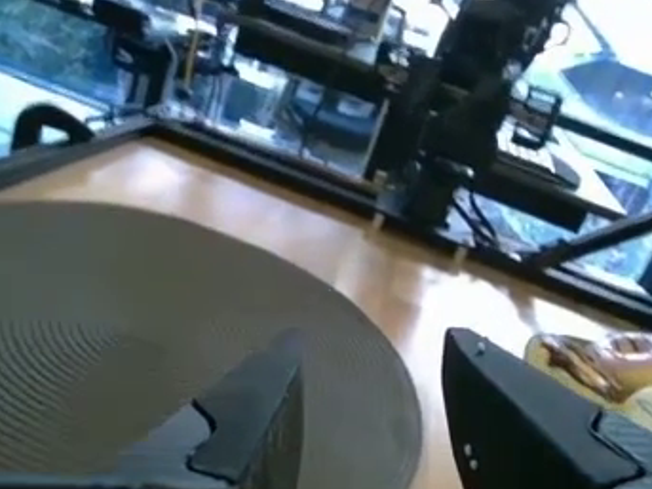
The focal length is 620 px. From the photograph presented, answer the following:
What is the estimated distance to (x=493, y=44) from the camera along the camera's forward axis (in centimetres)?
59.9

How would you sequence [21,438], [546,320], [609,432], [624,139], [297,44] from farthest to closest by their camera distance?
[624,139] → [297,44] → [546,320] → [21,438] → [609,432]

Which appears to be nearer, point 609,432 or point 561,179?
point 609,432

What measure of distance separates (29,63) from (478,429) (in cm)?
303.4

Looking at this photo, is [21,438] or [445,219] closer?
[21,438]

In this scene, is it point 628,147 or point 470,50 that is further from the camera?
point 628,147

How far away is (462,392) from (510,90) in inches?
21.88

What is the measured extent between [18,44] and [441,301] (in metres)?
2.666

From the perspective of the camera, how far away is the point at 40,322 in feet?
1.219

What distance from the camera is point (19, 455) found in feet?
0.914

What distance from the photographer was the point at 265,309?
492 millimetres

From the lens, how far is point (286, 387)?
3.05 inches

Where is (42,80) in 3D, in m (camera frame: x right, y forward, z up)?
(-1.273, 2.703, 0.733)

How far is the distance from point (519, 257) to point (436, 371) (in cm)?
32.2

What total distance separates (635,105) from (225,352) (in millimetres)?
2507

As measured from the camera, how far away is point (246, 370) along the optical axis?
8.1cm

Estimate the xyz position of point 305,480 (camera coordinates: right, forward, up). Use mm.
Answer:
(-12, 340, -130)

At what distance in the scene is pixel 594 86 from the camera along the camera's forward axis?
249.2 cm

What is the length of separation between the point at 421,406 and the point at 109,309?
0.761ft

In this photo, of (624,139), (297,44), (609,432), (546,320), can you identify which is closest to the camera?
(609,432)

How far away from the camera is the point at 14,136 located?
59.7 centimetres

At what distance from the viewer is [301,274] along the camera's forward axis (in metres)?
0.568

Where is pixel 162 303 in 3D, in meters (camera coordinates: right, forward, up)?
(-0.120, 0.447, -0.043)
